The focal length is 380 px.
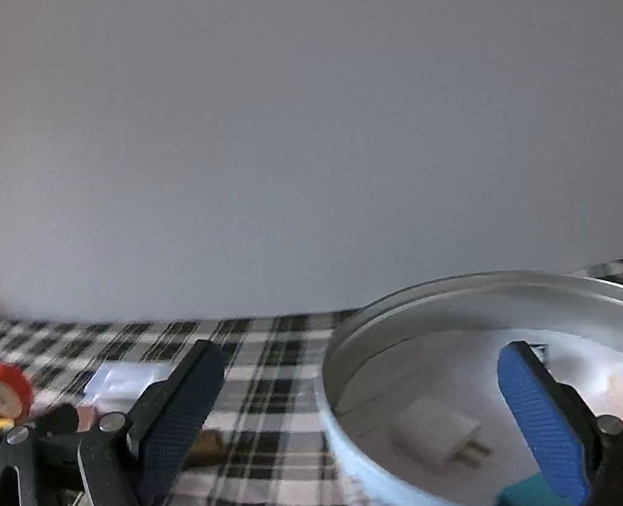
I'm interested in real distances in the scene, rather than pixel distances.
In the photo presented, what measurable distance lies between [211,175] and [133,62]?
18.4cm

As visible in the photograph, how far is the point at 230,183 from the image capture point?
1.372 ft

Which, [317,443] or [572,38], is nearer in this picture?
[317,443]

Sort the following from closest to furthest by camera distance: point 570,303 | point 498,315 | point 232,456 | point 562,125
point 232,456 → point 570,303 → point 498,315 → point 562,125

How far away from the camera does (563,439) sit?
0.197 ft

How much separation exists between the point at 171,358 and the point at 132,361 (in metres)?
0.048

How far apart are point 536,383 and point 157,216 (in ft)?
1.444

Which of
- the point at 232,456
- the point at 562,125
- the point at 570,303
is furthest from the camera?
the point at 562,125

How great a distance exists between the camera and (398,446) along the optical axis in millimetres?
210

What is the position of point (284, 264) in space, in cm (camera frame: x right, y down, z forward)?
(-3.1, 1.4, 43.8)

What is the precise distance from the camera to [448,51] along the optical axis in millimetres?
356

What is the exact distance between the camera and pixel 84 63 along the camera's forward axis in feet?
1.275

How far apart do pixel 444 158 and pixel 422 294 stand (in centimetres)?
16.9

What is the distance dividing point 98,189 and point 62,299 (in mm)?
185

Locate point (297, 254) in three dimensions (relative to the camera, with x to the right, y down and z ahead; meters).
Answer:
(-0.017, 0.001, 0.434)

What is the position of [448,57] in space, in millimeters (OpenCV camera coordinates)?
(148, -218, 358)

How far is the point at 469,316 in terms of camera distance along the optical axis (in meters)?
0.327

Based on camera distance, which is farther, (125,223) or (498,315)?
(125,223)

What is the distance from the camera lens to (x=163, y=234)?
0.440 meters

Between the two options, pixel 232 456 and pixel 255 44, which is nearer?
pixel 232 456

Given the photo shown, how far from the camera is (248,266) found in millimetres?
442

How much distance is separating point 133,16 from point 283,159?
279mm

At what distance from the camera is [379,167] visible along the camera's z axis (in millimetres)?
401
